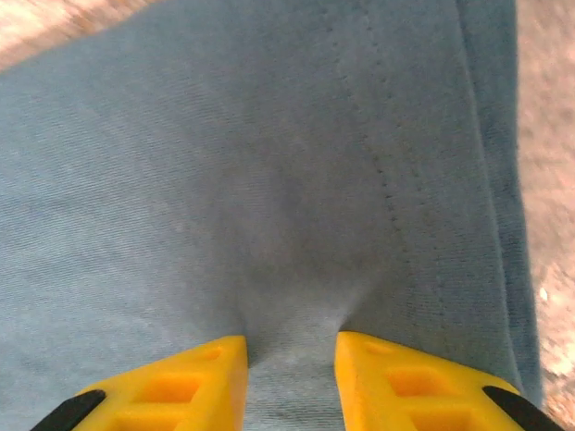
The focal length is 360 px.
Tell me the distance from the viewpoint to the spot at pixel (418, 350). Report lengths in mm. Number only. 86
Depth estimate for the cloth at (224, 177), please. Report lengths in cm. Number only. 8.5
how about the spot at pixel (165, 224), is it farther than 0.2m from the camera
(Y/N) N.
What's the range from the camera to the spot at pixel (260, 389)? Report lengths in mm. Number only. 108
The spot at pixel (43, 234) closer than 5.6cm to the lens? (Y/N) N.
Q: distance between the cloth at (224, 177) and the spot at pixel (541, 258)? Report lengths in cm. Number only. 7.2
